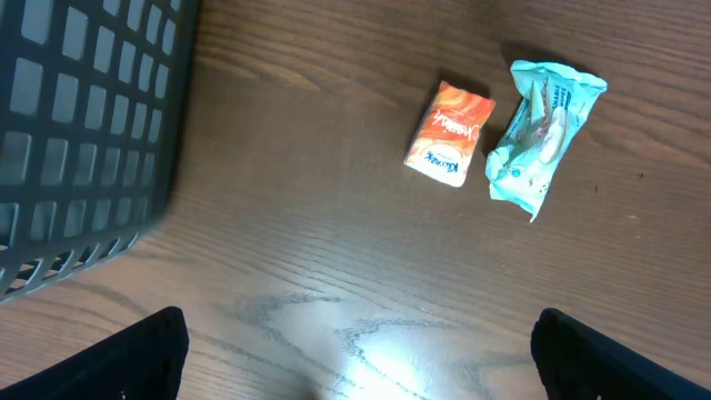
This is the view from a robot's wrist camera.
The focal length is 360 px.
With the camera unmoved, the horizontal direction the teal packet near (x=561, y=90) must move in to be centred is left.
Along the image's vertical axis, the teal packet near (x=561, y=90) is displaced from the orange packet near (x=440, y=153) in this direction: up.
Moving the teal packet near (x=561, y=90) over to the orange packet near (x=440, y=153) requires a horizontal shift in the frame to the left.
